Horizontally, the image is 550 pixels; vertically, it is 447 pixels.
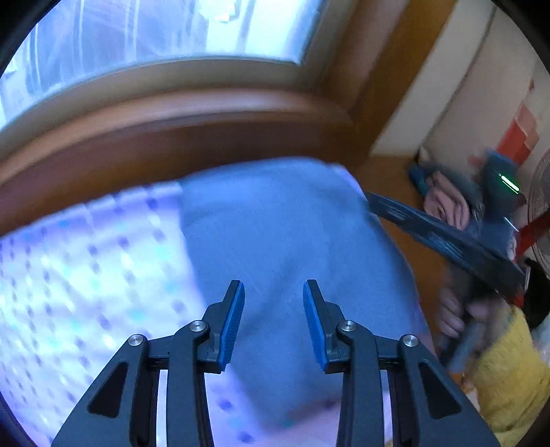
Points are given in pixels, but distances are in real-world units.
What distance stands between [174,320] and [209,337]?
0.100 m

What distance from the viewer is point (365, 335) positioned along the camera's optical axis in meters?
0.069

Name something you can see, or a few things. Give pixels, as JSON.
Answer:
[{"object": "folded blue-grey fleece garment", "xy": [285, 240]}, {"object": "wooden window sill", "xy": [171, 120]}, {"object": "yellow fuzzy sleeve", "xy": [508, 384]}]

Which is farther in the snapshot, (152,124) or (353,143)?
(353,143)

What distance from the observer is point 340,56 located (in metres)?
0.245

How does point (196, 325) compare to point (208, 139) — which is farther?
point (208, 139)

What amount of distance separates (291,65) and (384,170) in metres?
0.281

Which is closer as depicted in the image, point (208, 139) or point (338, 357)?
point (338, 357)

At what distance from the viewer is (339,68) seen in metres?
0.259

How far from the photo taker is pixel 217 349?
0.066 metres

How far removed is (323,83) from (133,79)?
11.81 inches

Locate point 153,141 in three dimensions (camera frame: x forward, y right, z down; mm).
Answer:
(187, -131, -97)

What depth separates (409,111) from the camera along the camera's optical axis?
32.5 cm

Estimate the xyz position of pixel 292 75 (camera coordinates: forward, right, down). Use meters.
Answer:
(0.268, 0.028, -0.247)

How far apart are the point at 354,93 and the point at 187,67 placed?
9.69 inches

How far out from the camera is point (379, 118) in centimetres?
28.3

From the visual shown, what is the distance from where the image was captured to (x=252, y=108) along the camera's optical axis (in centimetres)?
21.4

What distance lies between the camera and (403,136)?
0.398 meters
